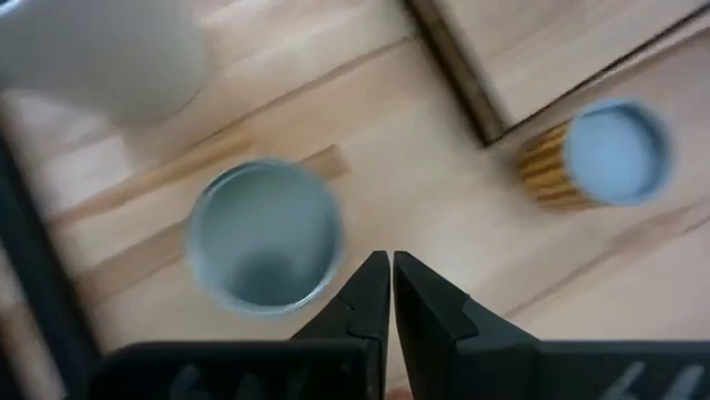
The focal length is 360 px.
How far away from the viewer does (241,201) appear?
0.520 ft

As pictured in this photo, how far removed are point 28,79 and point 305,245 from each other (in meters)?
0.142

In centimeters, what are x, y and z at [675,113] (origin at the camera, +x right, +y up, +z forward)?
(24.1, 6.8, 27.0)

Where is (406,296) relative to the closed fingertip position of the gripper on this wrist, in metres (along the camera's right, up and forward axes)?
(0.001, -0.002, -0.026)

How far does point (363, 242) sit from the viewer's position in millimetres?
255

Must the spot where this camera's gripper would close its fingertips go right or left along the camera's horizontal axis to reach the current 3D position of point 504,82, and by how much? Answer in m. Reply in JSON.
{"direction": "right", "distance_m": 0.080}

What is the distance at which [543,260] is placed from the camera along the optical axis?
0.258 metres

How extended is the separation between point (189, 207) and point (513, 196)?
232 mm

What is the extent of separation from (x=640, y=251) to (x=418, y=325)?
10.59 inches

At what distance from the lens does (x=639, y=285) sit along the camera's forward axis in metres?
0.258

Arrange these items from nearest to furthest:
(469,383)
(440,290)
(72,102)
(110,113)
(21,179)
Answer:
(469,383) → (440,290) → (72,102) → (110,113) → (21,179)

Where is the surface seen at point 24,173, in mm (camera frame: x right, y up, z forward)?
(-236, 21, 252)

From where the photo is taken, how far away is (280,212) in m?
0.160

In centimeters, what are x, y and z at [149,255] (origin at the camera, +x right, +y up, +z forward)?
(-14.6, -3.6, 25.0)

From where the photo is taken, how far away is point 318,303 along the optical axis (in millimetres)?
250

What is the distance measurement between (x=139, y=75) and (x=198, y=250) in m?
0.114

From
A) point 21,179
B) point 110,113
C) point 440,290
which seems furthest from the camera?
point 21,179

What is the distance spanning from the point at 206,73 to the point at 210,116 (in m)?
0.032

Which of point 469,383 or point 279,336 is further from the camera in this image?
point 279,336

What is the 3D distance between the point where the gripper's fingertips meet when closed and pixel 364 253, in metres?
0.146

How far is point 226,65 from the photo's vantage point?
26.2cm

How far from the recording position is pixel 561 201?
236 mm

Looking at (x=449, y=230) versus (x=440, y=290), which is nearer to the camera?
(x=440, y=290)

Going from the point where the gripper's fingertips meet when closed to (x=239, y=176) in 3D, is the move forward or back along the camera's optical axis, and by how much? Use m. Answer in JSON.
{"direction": "forward", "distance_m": 0.045}

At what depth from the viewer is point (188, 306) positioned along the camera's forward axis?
9.74 inches

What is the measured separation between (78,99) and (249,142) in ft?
0.326
